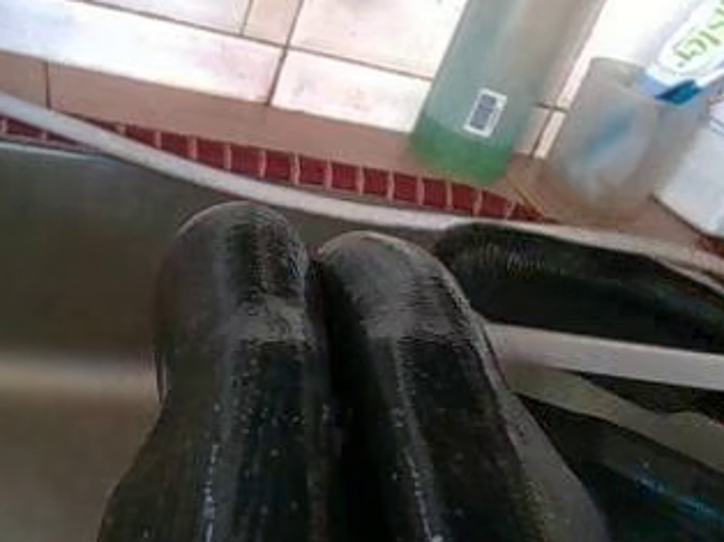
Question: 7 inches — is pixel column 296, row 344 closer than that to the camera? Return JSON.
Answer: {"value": true}

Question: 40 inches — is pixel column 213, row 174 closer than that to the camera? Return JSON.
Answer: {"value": true}

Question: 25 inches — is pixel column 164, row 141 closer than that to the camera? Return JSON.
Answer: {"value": true}

